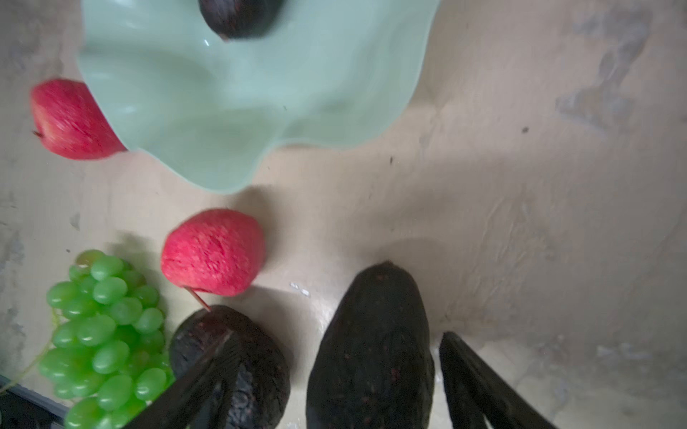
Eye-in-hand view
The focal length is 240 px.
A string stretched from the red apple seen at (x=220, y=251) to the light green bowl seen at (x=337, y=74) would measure 12.4 cm.
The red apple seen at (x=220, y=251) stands 5.4 cm high.
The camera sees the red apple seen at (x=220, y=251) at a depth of 13.2 cm.
